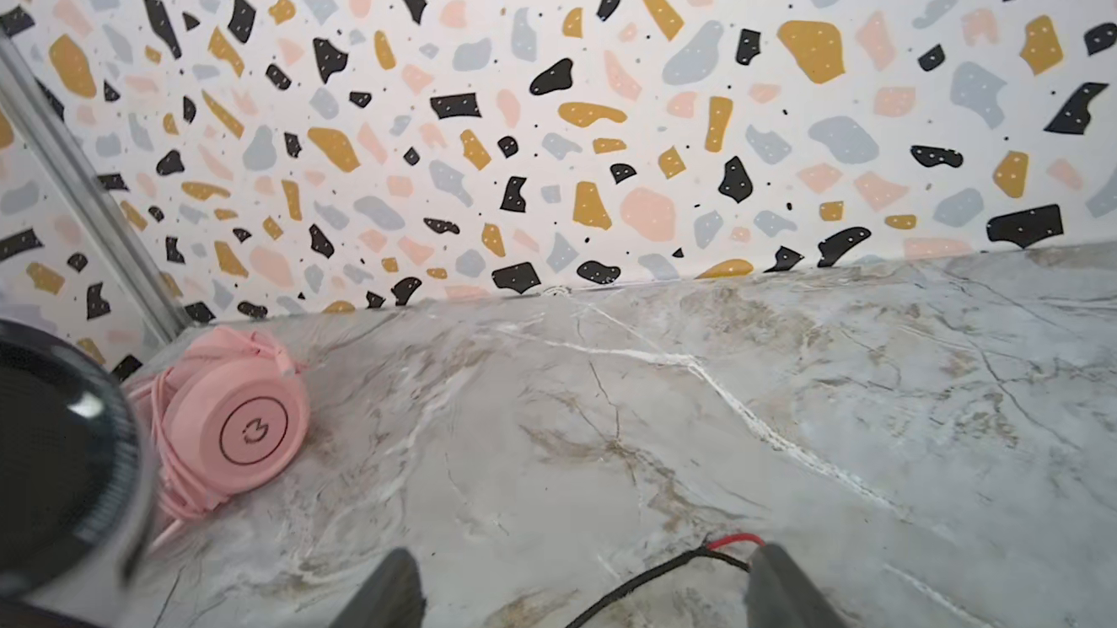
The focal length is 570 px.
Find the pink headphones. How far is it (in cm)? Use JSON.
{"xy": [223, 409], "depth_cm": 42.9}
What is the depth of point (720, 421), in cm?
40.6
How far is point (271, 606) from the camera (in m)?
0.371
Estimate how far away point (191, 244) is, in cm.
75.0
